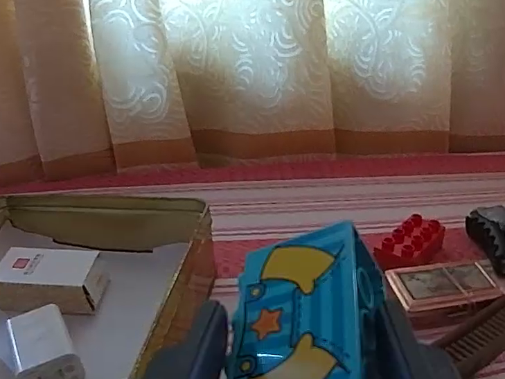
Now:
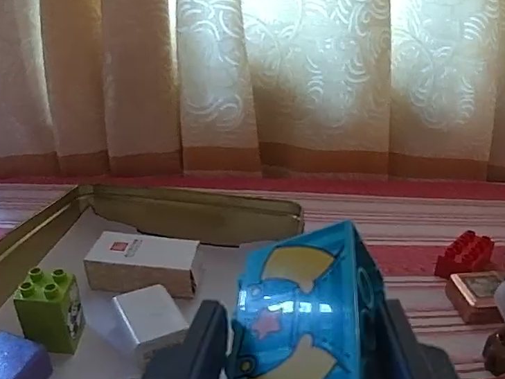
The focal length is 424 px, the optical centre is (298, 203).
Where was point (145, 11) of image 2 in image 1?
[57, 7]
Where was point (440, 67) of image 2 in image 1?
[383, 32]
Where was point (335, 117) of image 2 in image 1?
[268, 96]
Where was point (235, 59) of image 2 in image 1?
[152, 46]
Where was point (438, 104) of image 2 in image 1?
[385, 73]
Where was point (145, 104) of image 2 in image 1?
[68, 104]
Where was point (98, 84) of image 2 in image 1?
[22, 89]
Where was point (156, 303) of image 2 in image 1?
[45, 324]
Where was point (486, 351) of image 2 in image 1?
hidden
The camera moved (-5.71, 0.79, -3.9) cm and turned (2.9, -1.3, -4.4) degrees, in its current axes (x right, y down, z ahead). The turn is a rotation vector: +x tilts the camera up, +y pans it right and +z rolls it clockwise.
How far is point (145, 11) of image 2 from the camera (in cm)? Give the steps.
In image 1: (57, 7)
Lens distortion: too large to triangulate
Depth: about 40.2 cm
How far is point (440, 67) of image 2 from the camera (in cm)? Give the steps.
In image 1: (383, 32)
Lens distortion: too large to triangulate
Depth: about 48.7 cm
